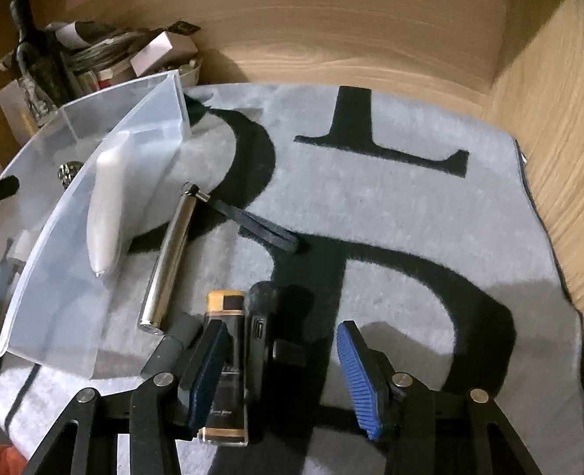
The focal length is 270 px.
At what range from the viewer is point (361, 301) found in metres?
0.145

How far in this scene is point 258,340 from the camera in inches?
4.52

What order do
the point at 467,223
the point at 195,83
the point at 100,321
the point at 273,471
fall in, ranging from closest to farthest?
1. the point at 273,471
2. the point at 100,321
3. the point at 467,223
4. the point at 195,83

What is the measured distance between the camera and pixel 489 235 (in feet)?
0.562

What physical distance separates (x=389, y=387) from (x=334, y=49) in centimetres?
39.3

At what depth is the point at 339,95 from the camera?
0.300 meters

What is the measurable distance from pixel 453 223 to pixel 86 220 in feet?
0.948

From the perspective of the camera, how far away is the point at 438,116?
26.6 cm

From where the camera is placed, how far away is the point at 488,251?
16.2 cm

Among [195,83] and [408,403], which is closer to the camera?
[408,403]

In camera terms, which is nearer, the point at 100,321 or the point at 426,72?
the point at 100,321

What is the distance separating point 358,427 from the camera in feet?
0.335

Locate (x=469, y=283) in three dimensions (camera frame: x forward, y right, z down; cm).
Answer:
(14.7, 11.6, 2.7)

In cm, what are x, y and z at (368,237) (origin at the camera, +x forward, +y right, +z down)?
(17.3, 5.0, -0.1)

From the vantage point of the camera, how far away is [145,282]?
155 mm

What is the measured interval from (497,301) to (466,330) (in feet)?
0.120

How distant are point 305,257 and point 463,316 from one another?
10.6cm
